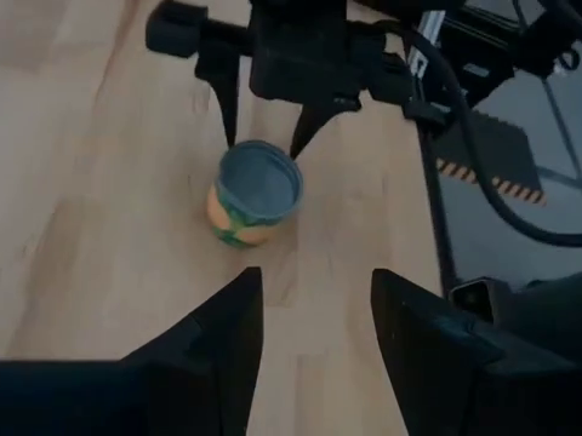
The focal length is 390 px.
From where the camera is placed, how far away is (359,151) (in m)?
0.416

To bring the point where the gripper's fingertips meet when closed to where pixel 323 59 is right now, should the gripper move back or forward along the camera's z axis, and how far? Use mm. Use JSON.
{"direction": "forward", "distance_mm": 102}

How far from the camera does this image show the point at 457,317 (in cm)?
7.6

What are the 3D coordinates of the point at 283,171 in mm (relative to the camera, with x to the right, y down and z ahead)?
(-6, -35, 296)

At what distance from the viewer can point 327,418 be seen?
284 millimetres

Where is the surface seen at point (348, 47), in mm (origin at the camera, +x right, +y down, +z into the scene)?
(33, -97, 223)

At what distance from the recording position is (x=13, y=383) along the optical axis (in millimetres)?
33

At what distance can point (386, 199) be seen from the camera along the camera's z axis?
0.400m

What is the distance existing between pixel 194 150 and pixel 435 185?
0.859 feet

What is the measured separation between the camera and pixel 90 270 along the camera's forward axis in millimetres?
267

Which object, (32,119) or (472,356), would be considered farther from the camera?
(32,119)

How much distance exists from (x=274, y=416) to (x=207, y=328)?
9.26 inches

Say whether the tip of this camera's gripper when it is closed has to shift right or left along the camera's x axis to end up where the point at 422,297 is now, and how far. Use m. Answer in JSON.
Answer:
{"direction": "right", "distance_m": 0.020}

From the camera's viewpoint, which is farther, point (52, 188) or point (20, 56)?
point (20, 56)

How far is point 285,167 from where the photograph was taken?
0.297 meters

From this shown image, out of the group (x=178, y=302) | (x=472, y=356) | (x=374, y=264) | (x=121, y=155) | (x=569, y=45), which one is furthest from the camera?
(x=569, y=45)

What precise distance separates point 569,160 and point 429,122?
2.402 metres

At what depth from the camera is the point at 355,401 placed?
0.298 metres

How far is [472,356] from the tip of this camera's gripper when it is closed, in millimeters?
52

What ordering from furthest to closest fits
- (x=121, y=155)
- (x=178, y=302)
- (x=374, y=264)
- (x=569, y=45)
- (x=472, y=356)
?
(x=569, y=45) → (x=374, y=264) → (x=121, y=155) → (x=178, y=302) → (x=472, y=356)

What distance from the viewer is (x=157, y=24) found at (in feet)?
0.757

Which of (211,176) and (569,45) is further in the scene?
(569,45)

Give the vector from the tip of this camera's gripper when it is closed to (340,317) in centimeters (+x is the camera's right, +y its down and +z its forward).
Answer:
(3.1, 6.2, 21.4)

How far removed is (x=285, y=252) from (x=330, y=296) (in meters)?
0.052

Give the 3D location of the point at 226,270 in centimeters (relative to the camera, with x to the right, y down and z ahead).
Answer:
(-5.0, 4.1, 30.4)

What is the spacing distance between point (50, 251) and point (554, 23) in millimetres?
729

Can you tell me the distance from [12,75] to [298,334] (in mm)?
306
